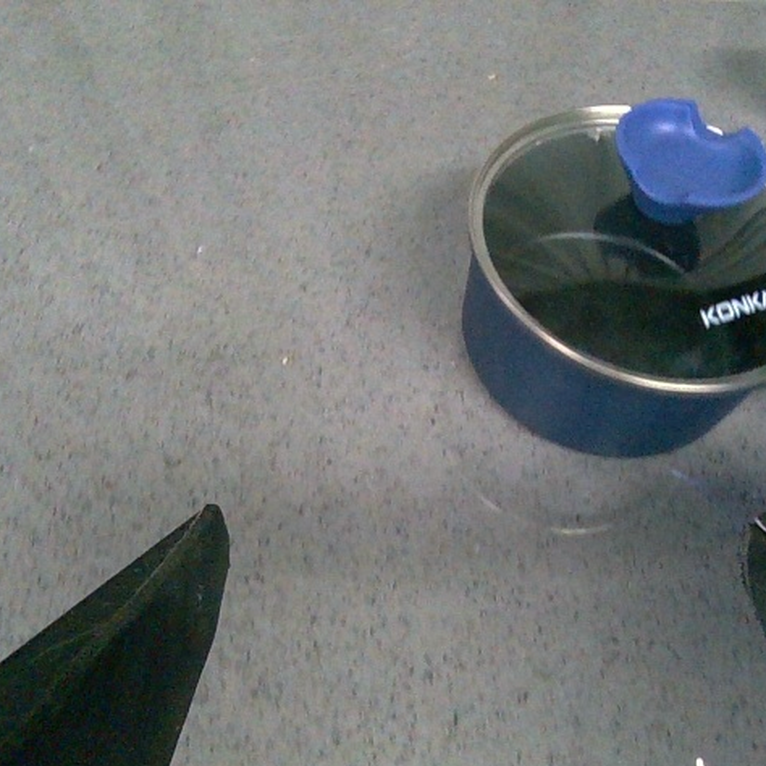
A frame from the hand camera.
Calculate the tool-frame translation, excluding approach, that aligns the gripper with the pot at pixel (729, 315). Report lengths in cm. It's 13.2cm right and 4.4cm down in the gripper's frame.
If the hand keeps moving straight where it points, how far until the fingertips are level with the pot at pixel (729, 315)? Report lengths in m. That'd be 0.193m.
